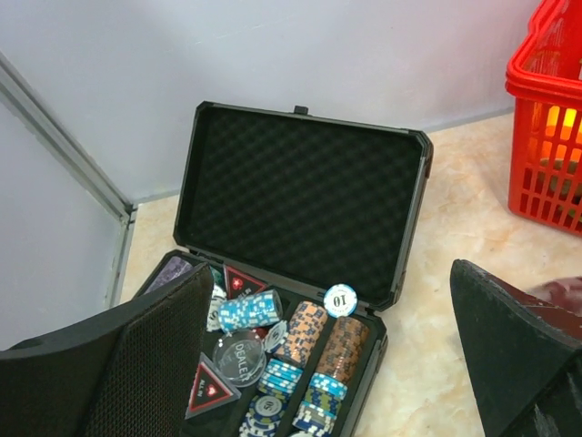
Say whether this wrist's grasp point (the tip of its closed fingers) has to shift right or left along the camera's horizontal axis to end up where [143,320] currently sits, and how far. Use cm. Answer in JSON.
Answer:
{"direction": "left", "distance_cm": 5.0}

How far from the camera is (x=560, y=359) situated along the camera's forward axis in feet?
0.23

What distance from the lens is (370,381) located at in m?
0.43

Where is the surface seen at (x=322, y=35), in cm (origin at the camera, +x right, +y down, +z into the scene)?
(4.8, -27.5, 58.6)

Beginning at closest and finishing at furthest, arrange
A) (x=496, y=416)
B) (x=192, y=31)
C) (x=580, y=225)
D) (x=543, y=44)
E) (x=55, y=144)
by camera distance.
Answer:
(x=496, y=416), (x=543, y=44), (x=580, y=225), (x=192, y=31), (x=55, y=144)

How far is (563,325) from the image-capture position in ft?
0.28

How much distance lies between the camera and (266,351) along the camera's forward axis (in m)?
0.45

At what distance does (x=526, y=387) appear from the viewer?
83 millimetres

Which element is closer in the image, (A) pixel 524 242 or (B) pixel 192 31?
(A) pixel 524 242

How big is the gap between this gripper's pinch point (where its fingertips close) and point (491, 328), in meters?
0.06

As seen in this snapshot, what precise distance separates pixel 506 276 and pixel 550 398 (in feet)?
1.56

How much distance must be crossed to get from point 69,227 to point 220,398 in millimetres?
394

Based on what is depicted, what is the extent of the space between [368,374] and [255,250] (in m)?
0.22

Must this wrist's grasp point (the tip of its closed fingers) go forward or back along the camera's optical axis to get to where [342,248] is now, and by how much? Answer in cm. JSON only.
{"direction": "forward", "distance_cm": 34.1}

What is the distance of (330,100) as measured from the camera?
67.1 cm

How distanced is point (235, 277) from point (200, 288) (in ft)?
1.29

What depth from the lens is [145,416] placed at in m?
0.10

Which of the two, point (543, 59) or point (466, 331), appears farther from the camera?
point (543, 59)

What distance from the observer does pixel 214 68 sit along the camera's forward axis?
24.19 inches

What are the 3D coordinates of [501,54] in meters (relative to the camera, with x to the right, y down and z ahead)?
(0.357, -0.279, 0.628)

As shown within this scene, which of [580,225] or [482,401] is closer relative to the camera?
[482,401]

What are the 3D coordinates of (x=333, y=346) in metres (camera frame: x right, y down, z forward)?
(0.046, 0.138, 0.422)

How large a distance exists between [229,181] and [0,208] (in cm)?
28.7

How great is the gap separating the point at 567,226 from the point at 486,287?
484 mm

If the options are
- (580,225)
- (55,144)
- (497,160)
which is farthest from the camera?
(55,144)

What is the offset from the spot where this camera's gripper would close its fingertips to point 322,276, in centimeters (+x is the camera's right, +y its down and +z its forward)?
(2.4, 5.4, 34.9)

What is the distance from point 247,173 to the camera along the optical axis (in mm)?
559
